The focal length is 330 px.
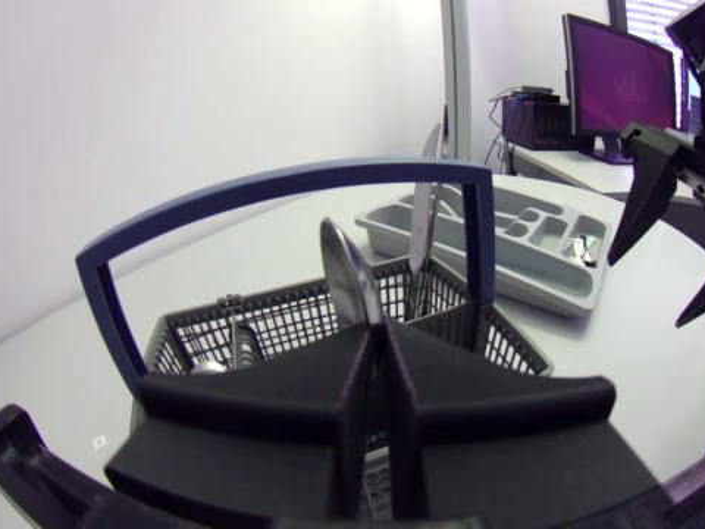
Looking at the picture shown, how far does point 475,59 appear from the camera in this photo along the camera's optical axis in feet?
4.123

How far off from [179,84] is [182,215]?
0.592 meters

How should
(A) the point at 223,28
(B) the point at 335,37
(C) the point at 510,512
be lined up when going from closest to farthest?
(C) the point at 510,512
(A) the point at 223,28
(B) the point at 335,37

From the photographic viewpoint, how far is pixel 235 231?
0.665 metres

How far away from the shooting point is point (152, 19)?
421 millimetres

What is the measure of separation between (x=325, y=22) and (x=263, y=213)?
524 millimetres

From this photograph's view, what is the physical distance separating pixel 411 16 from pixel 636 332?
44.37 inches

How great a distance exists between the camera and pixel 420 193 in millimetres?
248

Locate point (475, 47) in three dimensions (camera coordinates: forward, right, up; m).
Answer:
(1.229, 0.558, 1.001)

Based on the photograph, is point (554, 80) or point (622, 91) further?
point (554, 80)

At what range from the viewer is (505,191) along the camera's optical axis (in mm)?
580

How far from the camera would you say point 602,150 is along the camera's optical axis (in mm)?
1044

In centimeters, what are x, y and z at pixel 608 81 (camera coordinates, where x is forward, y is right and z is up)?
(79.1, 91.3, 64.3)

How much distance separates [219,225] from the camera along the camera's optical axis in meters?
0.697

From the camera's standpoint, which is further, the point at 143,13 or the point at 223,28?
the point at 223,28

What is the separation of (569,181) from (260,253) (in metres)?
0.889

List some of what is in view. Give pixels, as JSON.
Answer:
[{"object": "spoon", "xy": [348, 279]}]

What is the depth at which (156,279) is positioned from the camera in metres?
0.516
